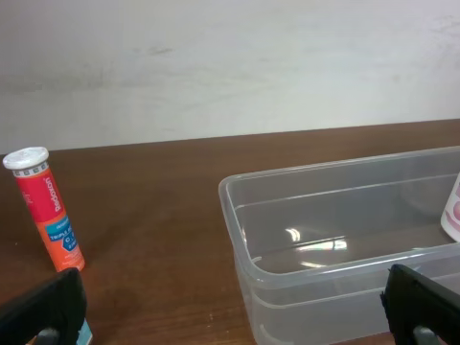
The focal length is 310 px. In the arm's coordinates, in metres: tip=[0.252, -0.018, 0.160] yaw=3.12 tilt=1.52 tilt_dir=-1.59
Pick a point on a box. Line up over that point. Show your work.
Box: at (329, 220)
Where the gripper would land: below the image
Offset right in the image ≈ 0.097 m
Offset up in the image ≈ 0.209 m
Image right, in the arm's axes = (cos(yaw), sin(yaw)) = (cos(3.12), sin(3.12)) = (-1.000, 0.022)
Image up, in the arm's axes = (-sin(yaw), cos(yaw)) = (-0.022, -1.000)
Move = offset right * image right + offset up * image up = 0.097 * (-1.000, 0.022) + 0.209 * (-0.022, -1.000) = (-0.102, -0.207) m
New position = tip + move = (0.252, -0.018) + (-0.102, -0.207) = (0.150, -0.225) m
Distance to move = sqrt((-0.102)^2 + (-0.207)^2) = 0.231 m
Already lined up (within 0.02 m)? 0.231 >= 0.02, so no
